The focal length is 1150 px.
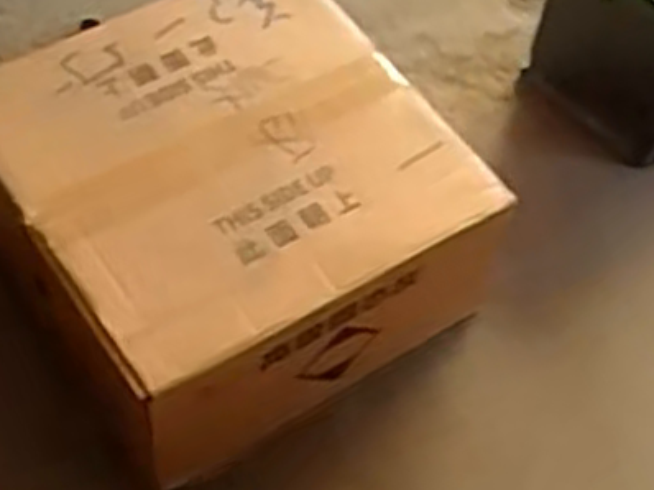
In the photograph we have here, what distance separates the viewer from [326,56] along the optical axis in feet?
3.060

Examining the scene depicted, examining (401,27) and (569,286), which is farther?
(401,27)

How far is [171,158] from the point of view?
87.1cm

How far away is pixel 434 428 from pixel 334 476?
0.293ft

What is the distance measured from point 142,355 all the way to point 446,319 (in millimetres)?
306

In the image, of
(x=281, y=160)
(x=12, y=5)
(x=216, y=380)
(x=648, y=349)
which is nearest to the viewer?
(x=216, y=380)

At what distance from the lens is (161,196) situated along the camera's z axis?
0.846 metres

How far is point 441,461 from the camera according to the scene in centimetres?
91.1

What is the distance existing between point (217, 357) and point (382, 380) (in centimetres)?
20.0

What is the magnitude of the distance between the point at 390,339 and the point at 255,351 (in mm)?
178

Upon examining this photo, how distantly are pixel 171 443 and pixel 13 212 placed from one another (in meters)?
0.207

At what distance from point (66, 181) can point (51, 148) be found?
3.1 centimetres

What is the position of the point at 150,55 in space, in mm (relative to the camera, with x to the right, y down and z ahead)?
(-142, -153, 931)

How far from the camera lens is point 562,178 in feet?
3.587

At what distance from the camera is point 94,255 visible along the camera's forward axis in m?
0.800

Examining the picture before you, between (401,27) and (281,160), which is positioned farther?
(401,27)

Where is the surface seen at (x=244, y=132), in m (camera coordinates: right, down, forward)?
(-0.064, -0.087, 0.890)

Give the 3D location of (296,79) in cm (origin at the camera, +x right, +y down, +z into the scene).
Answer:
(-2.4, -13.2, 92.0)

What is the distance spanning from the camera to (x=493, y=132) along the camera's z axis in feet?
3.660

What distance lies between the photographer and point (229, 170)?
0.871 m

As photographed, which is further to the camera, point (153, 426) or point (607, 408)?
point (607, 408)

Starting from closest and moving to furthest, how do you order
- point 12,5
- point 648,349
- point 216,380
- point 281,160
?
point 216,380, point 281,160, point 648,349, point 12,5

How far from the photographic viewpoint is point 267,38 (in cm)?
94.3
